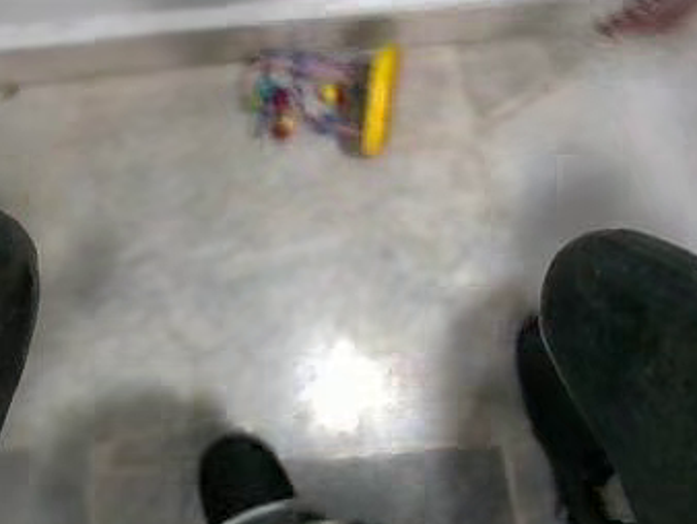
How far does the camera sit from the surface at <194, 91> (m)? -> 0.671 metres or so.
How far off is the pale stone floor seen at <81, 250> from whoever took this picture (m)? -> It's roughly 0.652 metres from the lens.
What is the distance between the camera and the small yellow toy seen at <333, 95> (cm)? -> About 67.8 centimetres from the camera.
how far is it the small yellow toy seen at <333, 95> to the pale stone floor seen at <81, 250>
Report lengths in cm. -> roughly 23.9 centimetres
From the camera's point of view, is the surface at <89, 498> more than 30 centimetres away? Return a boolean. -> true
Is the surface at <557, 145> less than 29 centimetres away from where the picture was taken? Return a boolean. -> false
